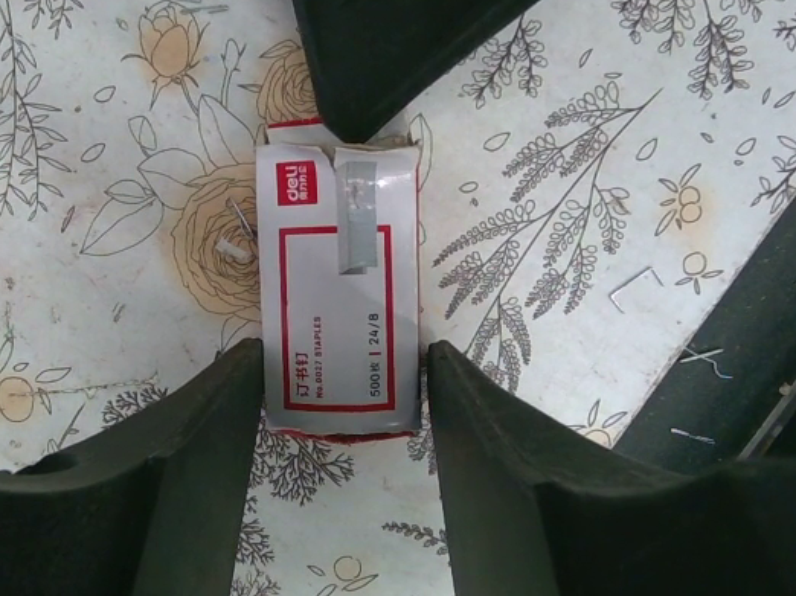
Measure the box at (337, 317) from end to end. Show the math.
Actual span ≈ 6.6 cm
Edges: (336, 146), (338, 433)
Apparent span = √((338 − 336)² + (433 − 146)²) = 287 px
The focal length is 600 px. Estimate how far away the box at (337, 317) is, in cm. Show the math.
Distance from the camera = focal length × actual span / apparent span = 600 × 6.6 / 287 = 13.8 cm
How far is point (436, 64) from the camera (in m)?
0.111
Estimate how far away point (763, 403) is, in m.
0.165
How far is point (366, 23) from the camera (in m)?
0.114
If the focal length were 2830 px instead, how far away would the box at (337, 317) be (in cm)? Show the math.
Distance from the camera = focal length × actual span / apparent span = 2830 × 6.6 / 287 = 65.1 cm
